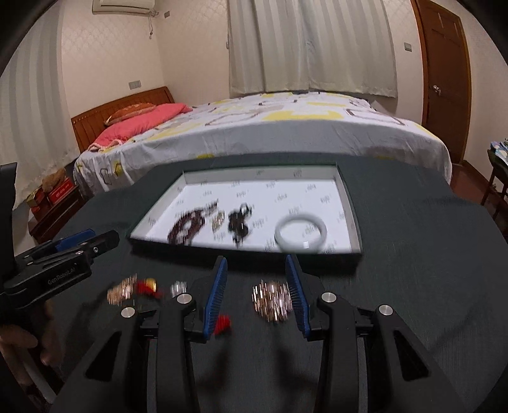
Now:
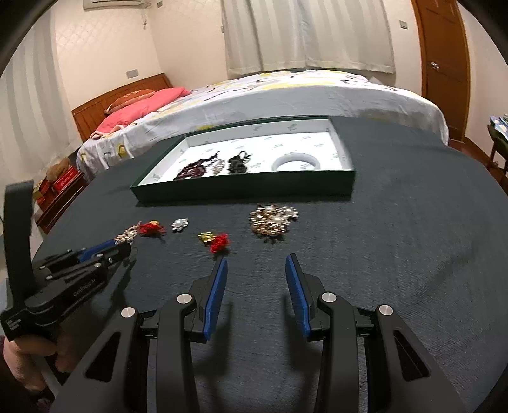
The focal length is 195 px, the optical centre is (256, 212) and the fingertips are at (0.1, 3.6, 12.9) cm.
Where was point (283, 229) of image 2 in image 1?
[286, 316]
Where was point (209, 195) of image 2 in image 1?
[209, 260]
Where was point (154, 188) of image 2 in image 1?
[150, 244]
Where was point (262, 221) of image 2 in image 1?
[264, 304]
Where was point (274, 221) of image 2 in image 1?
[277, 304]
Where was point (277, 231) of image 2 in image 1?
[280, 318]
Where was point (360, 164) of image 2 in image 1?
[367, 229]
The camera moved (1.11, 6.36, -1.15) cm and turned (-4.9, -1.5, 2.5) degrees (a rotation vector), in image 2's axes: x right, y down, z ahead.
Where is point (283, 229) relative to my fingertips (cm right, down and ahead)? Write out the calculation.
Match in image 1: (286, 316)
Lens distortion: too large to triangulate
Estimated depth: about 18.2 cm
Right of the camera = (x - centre x) * depth / focal length = (283 - 256) * 18.2 / 195 = 2.5 cm
Down from the camera = (y - centre y) * depth / focal length = (229 - 212) * 18.2 / 195 = 1.6 cm
Offset = (right, down, depth) - fingertips = (2.5, 1.6, 18.2) - (0.1, 3.6, 12.9) = (2.4, -2.0, 5.3) cm
Between the fingers? no
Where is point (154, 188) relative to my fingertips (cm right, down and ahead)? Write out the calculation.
Match in image 1: (150, 244)
Lens distortion: too large to triangulate
Estimated depth: about 25.7 cm
Right of the camera: about -15.0 cm
Down from the camera: about -3.5 cm
Offset = (right, down, depth) - fingertips = (-15.0, -3.5, 25.7) - (0.1, 3.6, 12.9) = (-15.1, -7.1, 12.8) cm
Between the fingers? no
